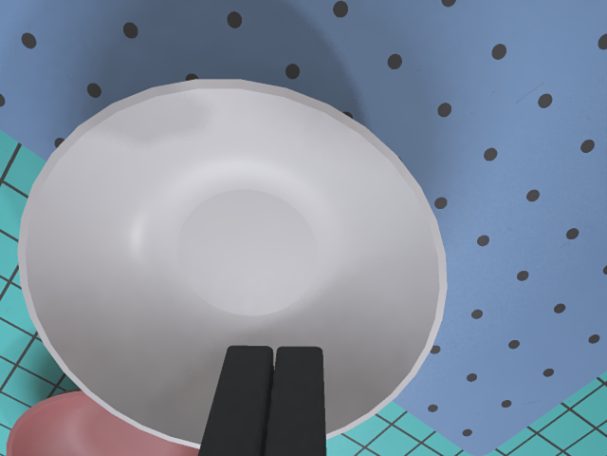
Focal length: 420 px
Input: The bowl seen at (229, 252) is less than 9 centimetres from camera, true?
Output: No.
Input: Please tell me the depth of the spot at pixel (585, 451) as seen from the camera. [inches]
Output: 10.4
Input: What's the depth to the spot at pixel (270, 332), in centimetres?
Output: 22.5
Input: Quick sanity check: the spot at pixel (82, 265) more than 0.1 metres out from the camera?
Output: Yes.
